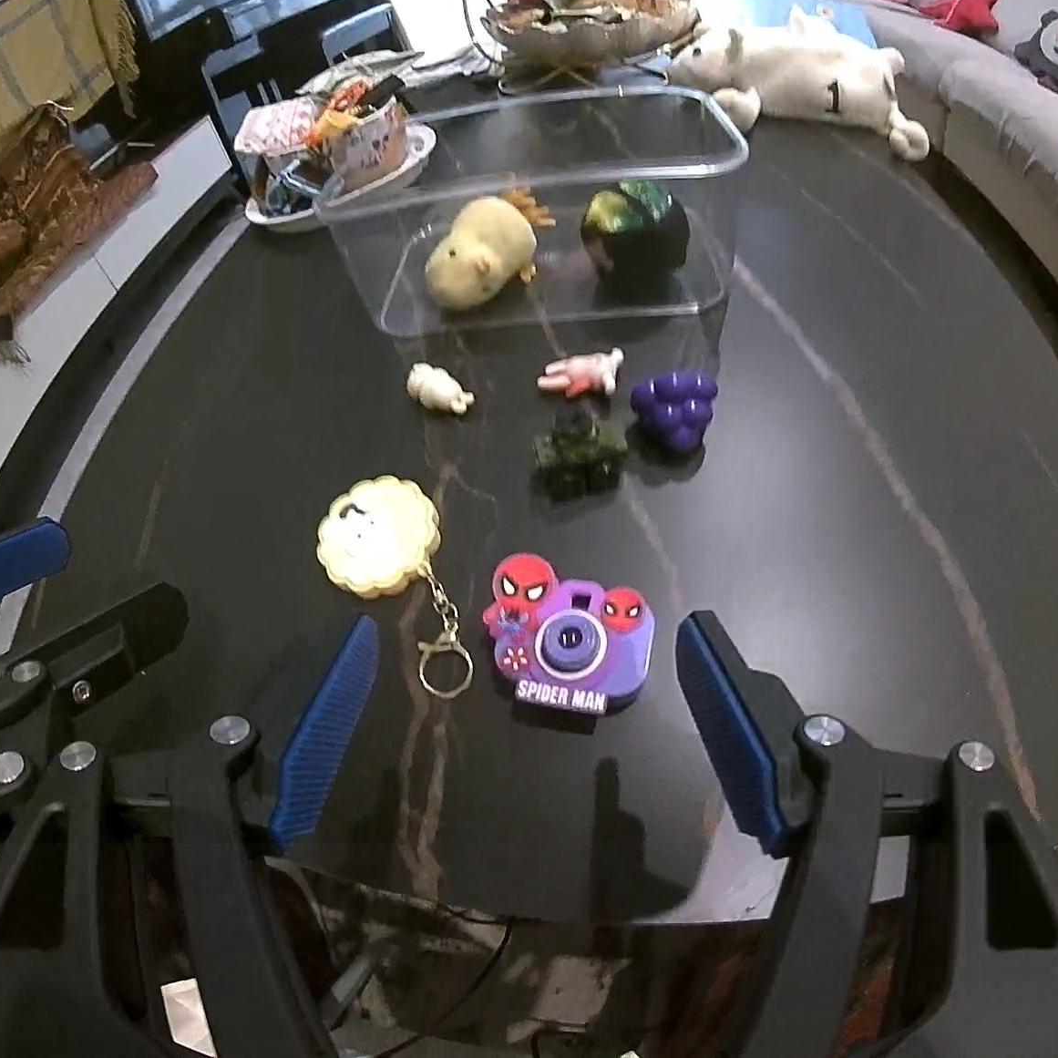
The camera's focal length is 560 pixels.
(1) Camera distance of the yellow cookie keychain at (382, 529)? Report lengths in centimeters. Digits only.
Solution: 23.8
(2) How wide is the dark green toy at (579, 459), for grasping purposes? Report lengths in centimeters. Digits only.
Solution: 3.8
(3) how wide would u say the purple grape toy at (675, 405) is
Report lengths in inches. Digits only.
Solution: 1.5
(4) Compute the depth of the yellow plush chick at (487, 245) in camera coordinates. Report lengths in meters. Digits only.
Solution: 0.283
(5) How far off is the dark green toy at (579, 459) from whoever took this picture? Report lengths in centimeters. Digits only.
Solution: 23.2
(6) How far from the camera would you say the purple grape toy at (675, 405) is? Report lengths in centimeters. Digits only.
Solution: 23.3
